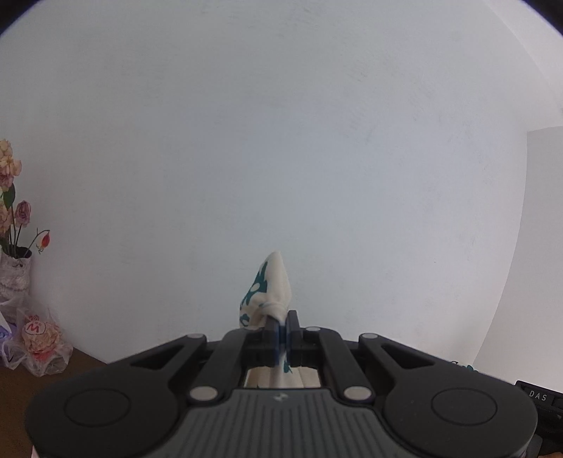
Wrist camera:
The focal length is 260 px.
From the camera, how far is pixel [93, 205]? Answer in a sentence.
That's 595 millimeters.
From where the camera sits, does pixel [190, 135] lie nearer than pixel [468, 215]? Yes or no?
yes
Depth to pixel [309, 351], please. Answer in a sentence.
It's about 97 millimeters away.
